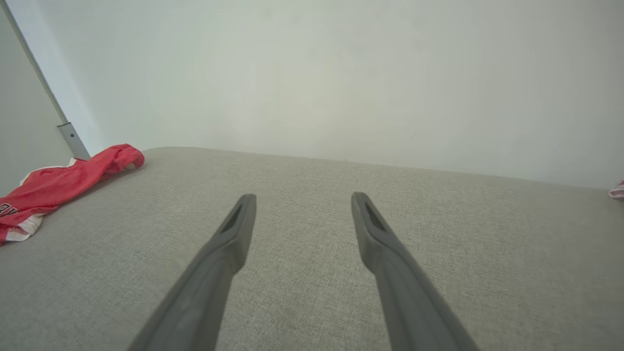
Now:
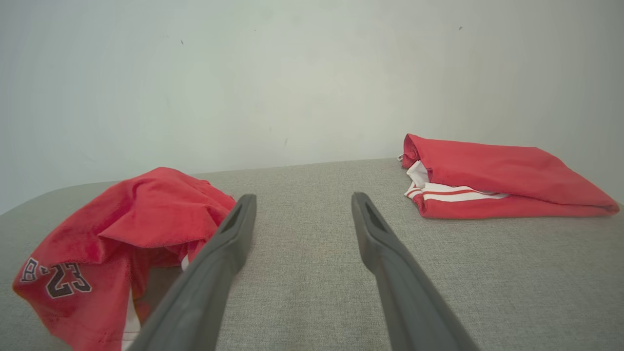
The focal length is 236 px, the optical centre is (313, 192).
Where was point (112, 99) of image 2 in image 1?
[225, 64]
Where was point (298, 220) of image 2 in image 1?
[482, 279]
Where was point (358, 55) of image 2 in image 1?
[556, 26]
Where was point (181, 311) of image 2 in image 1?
on the gripper
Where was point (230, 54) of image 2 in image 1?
[367, 15]
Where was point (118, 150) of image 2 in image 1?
[222, 119]
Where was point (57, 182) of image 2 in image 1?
[164, 141]
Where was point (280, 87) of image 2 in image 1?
[423, 62]
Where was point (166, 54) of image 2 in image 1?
[290, 13]
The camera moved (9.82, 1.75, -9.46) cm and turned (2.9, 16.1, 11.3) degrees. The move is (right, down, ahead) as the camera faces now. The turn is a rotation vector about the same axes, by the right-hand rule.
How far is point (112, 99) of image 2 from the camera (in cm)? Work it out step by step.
Same point in image 1: (225, 64)
Lens distortion: too large to triangulate
Depth ~ 56.8 cm
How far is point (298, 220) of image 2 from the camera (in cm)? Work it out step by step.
Same point in image 1: (482, 279)
Lens distortion: small
Corrected for the turn = (482, 279) rotated by (-2.9, -16.1, -11.3) degrees = (411, 254)
Disparity in x = 411 - 298 = 113 px
Pixels from centre = 411 - 313 = 98 px
Depth = (focal length * move right - pixels from centre * move ahead) / disparity = (236 * 9.82 - 98 * (-9.46)) / 113 = (2317.52 - (-927.08)) / 113 = 3244.6 / 113 = 28.7 cm
